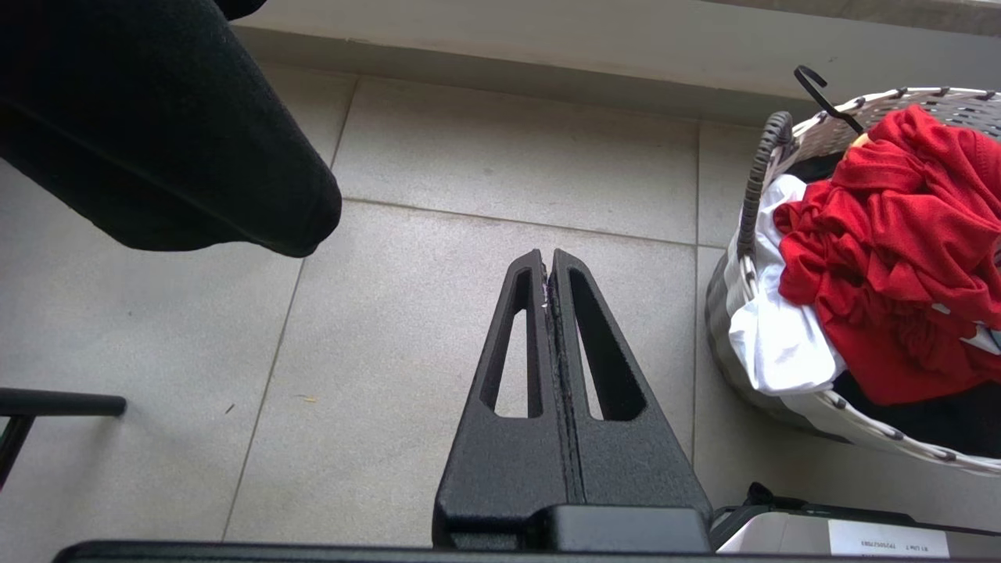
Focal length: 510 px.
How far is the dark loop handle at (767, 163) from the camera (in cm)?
42.9
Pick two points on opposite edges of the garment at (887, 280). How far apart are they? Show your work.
Physical size ≈ 25.5 cm
Edge pixels: (887, 115), (887, 404)
Size in the image = 404 − 115 = 289 px
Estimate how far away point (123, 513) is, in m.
0.702
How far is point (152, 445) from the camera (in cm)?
73.0
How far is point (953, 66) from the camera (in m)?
0.722
